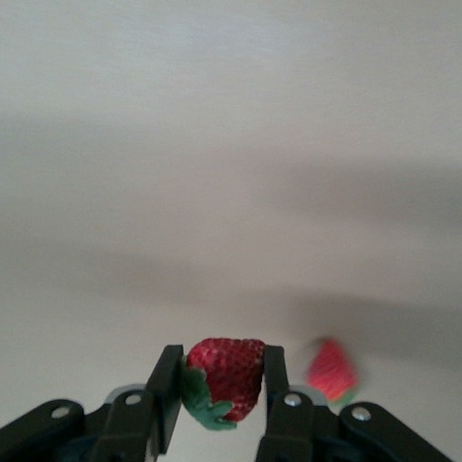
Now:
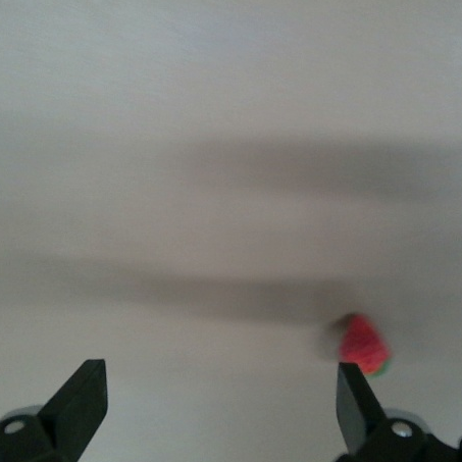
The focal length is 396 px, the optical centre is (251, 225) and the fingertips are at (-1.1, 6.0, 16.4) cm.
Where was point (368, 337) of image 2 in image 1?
[334, 363]
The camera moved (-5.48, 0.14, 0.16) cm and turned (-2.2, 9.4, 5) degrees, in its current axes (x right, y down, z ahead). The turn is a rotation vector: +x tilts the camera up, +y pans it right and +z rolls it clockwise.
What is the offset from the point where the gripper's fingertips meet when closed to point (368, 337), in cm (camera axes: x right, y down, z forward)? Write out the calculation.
In image 1: (334, 363)
Lens distortion: small
Without the rotation = (334, 363) rotated by (2.2, -9.4, -5) degrees = (278, 339)
Disparity in x = 278 − 368 = -90 px
Pixels from centre = 278 − 251 = 27 px
Depth = (focal length × move right − pixels from centre × move ahead) ÷ disparity = (396 × (-5.48) − 27 × 0.16) ÷ (-90) = (-2170.08 − 4.32) ÷ (-90) = -2174.4 ÷ (-90) = 24.2 cm
Right of the camera = (x − centre x) × depth ÷ focal length = (368 − 251) × 24.2 ÷ 396 = 7.2 cm
Down from the camera = (y − centre y) × depth ÷ focal length = (337 − 225) × 24.2 ÷ 396 = 6.8 cm
From the fingertips = (right, down, depth) − fingertips = (7.2, 6.8, 24.2) − (-1.1, 6.0, 16.4) = (8.3, 0.8, 7.8) cm
If I closed now, would that point be between the fingertips? no
